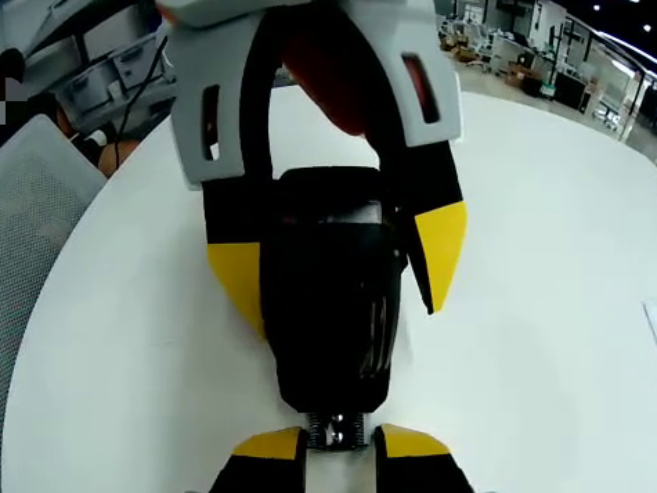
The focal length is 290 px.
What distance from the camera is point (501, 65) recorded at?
11.395 ft

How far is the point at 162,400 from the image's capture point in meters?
0.125

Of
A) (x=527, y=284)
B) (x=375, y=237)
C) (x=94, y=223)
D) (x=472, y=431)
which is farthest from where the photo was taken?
(x=94, y=223)

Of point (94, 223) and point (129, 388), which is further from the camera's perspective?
point (94, 223)

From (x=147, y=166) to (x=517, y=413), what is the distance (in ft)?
1.386

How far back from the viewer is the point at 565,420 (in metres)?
0.100

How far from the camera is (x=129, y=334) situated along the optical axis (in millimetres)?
154

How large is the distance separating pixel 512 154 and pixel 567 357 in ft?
0.805

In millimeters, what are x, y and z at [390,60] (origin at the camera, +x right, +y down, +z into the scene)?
(19, -62, 80)

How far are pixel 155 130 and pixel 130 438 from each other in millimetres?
450

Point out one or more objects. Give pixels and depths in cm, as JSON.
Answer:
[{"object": "black case", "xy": [331, 302], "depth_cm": 8.2}]

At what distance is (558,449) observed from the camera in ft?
0.295

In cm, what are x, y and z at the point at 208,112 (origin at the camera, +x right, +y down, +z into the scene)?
(-4.2, -4.8, 9.0)

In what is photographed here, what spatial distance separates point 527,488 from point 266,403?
143 millimetres

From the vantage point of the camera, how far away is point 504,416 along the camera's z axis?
110 mm

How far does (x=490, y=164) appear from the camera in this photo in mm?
262

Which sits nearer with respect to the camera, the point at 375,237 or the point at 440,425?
the point at 375,237

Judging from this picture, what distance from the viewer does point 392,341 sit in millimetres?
85
